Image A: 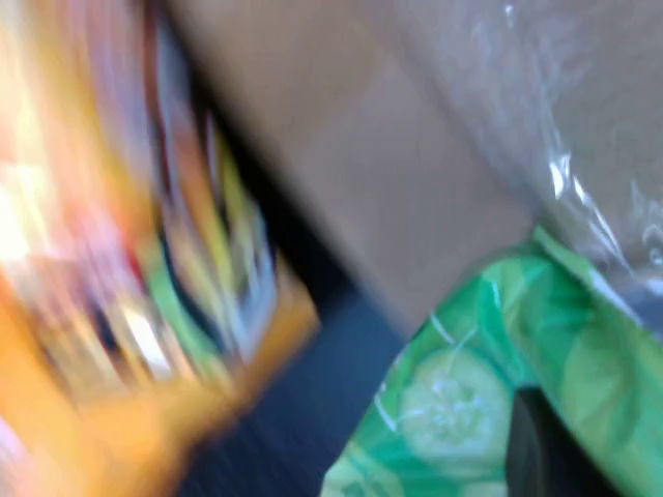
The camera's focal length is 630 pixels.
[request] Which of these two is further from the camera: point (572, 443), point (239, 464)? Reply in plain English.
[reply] It would be point (239, 464).
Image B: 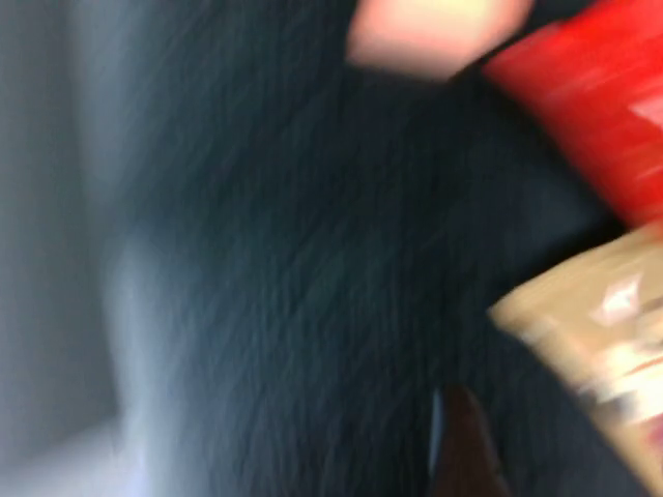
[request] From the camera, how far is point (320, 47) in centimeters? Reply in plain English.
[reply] It's about 17.9 centimetres away.
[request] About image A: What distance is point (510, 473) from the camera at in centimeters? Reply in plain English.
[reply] It's roughly 12.0 centimetres from the lens.
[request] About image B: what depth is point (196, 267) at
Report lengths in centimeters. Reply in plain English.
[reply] It's 18.4 centimetres away.
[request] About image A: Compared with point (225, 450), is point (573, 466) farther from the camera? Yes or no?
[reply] no
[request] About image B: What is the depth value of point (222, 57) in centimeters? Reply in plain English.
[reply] The depth is 18.2 centimetres.
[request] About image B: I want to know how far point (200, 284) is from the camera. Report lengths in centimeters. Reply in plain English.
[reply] It's about 18.4 centimetres away.
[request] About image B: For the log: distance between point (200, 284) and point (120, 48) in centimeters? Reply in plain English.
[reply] They're about 7.5 centimetres apart.
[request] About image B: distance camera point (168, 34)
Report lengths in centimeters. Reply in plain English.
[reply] That's 18.6 centimetres.
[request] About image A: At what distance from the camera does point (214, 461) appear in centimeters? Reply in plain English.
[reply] Depth: 29.5 centimetres.
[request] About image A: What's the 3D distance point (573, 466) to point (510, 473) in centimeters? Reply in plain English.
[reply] 3.5 centimetres
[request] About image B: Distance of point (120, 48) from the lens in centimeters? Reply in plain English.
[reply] Somewhere near 18.9 centimetres.
